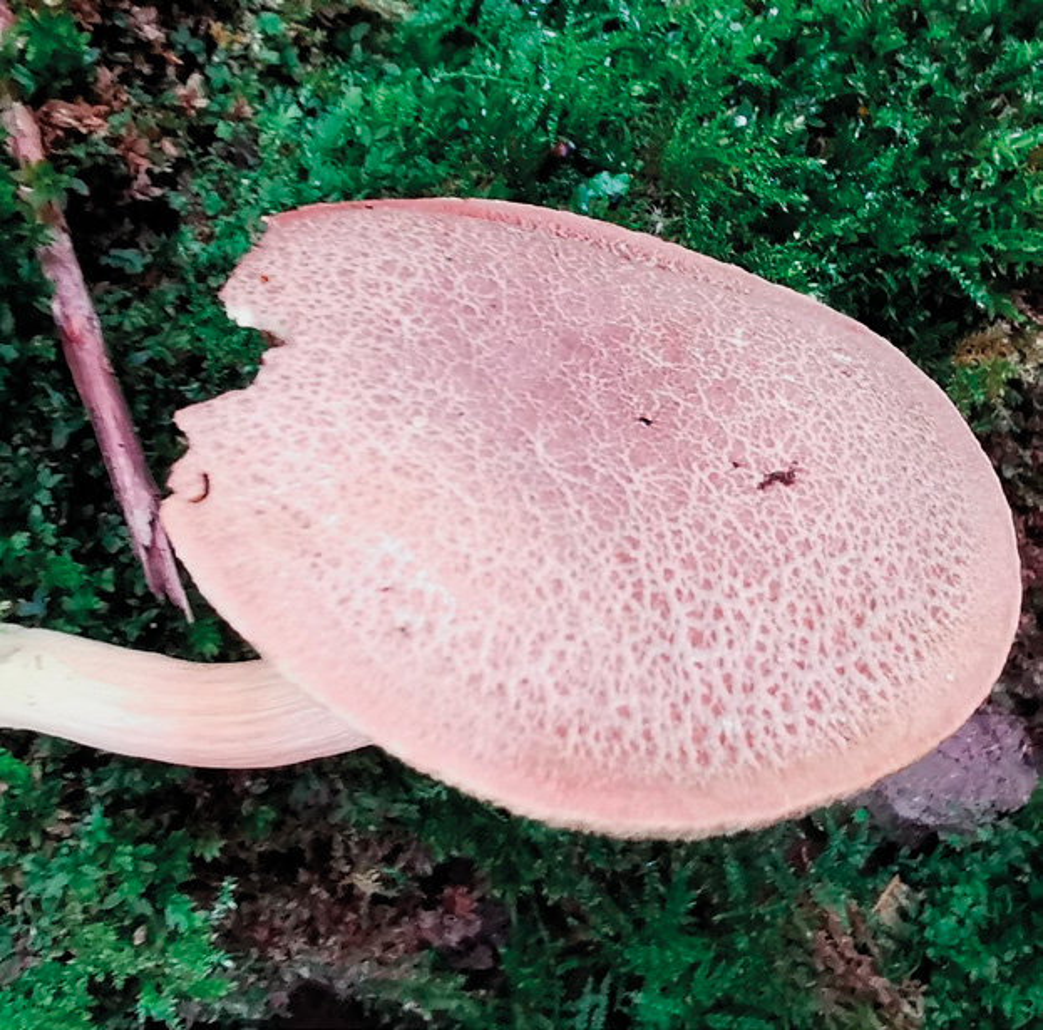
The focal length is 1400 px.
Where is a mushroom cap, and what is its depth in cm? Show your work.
Position in the image: (591, 515)
Edges: (190, 407), (1000, 655)
Apparent size = sqrt((1000 - 190)**2 + (655 - 407)**2) = 847 px
Real size ~ 7.0 cm
Depth = focal length * real size / apparent size = 1400 * 7.0 / 847 = 11.6 cm
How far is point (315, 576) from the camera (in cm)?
10.9
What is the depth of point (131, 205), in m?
0.150
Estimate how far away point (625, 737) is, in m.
0.109
